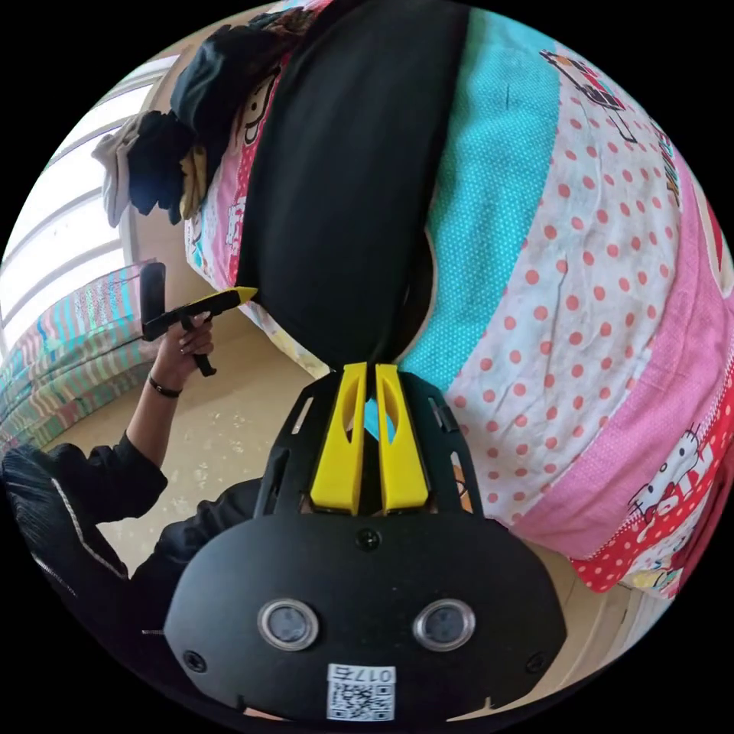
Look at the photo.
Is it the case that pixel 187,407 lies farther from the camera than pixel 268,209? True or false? true
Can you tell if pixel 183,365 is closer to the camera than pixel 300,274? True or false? false
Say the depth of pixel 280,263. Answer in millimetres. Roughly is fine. 189 millimetres
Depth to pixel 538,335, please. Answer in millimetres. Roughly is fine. 92 millimetres
